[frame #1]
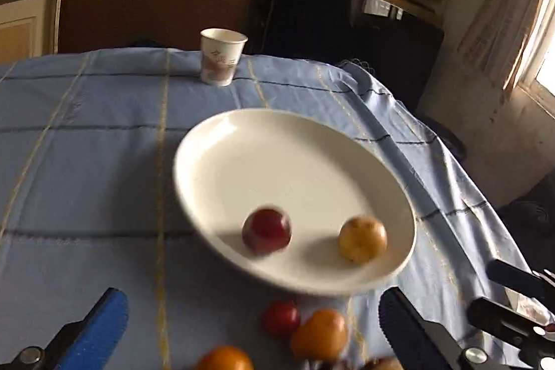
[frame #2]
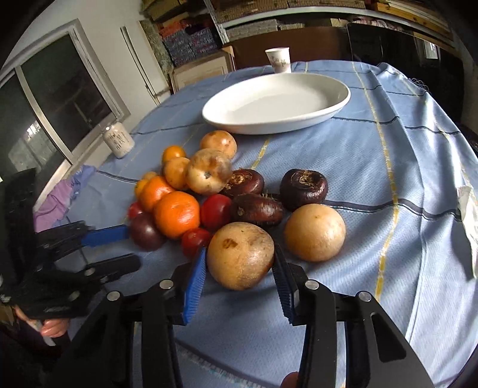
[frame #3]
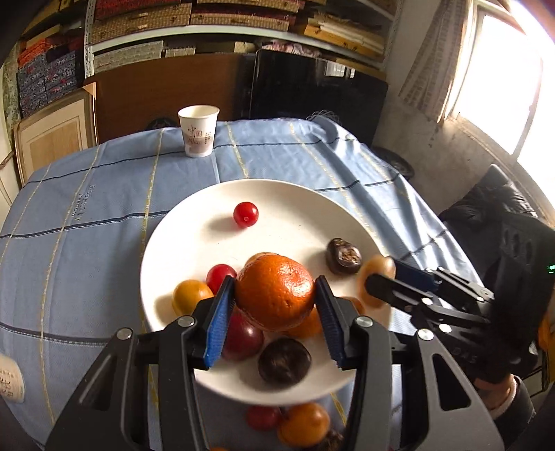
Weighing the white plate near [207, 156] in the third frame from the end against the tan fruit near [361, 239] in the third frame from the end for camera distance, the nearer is the tan fruit.
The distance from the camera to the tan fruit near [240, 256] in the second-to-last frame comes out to 0.104 m.
